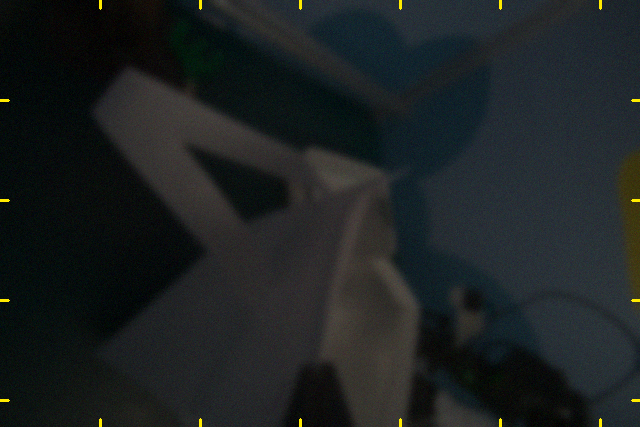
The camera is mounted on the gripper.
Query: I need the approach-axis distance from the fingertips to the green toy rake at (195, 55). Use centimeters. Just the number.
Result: 37.8
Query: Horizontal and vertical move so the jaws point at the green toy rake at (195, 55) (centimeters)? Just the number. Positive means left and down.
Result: (+19.4, -14.3)
